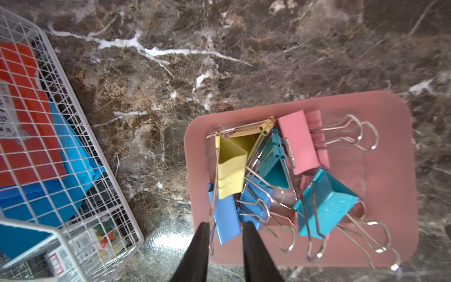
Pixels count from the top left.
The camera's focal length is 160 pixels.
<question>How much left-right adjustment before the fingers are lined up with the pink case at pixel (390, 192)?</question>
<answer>17.0 cm to the right</answer>
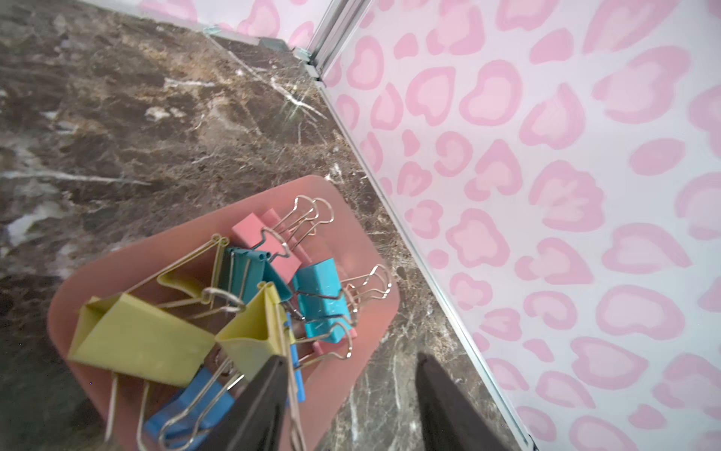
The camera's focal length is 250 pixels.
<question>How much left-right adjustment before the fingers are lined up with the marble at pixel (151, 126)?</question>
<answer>15.2 cm to the left</answer>
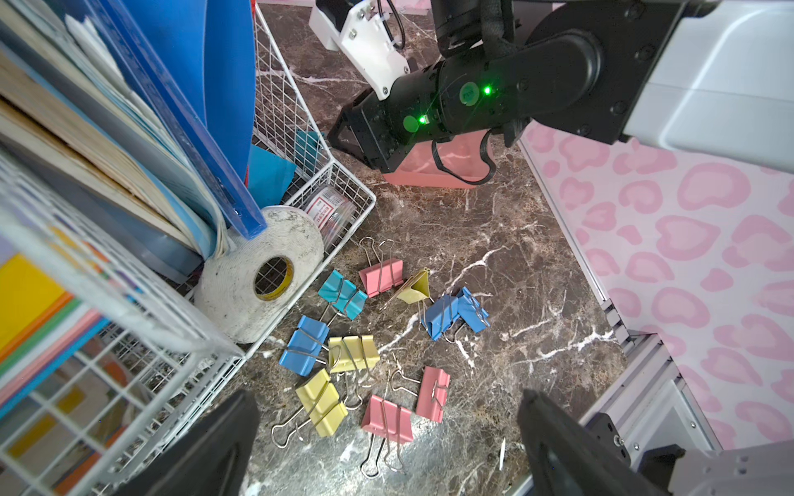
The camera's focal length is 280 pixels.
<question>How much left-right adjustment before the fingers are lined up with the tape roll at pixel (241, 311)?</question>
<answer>12.1 cm to the left</answer>
